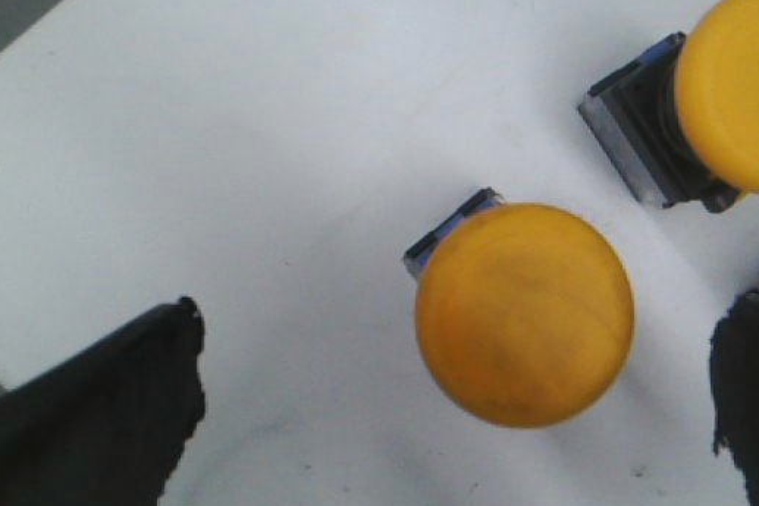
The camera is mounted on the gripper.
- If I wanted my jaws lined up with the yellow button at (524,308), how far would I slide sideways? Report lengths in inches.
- 0.4 in right
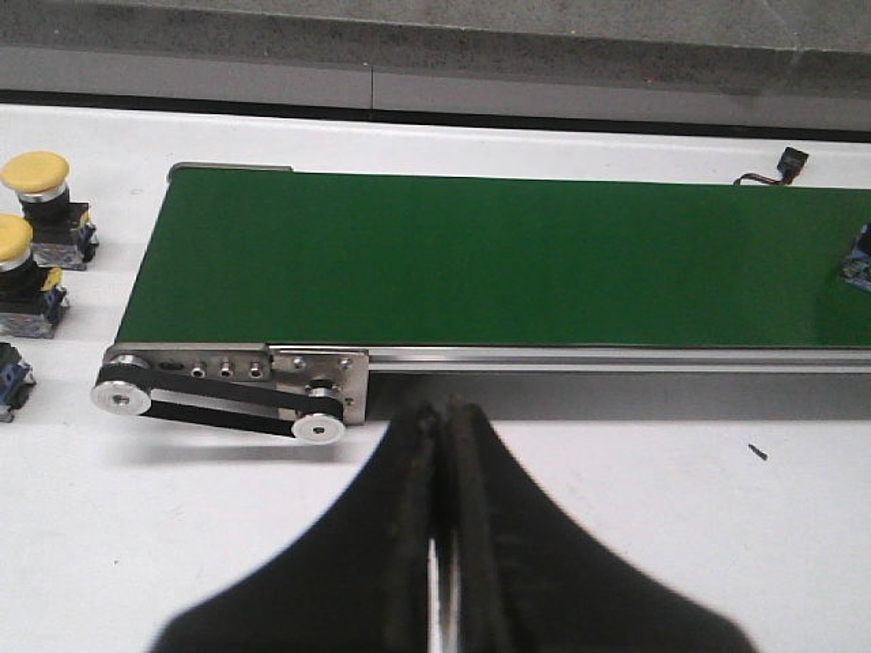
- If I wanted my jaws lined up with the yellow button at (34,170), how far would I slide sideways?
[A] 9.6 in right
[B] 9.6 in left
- [B]
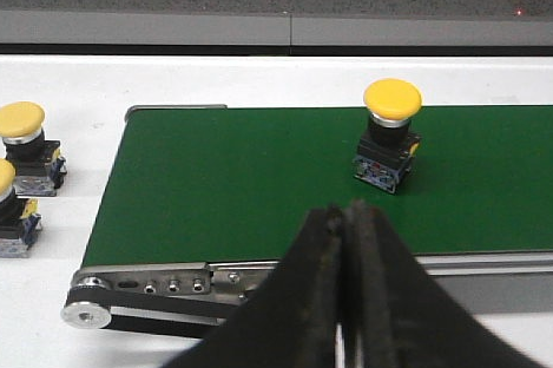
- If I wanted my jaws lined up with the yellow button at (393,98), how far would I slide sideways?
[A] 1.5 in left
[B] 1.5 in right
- [B]
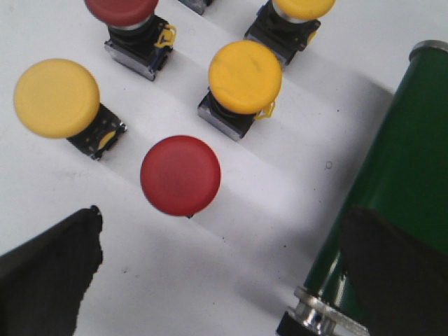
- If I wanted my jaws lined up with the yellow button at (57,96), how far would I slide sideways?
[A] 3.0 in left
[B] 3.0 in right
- [A]
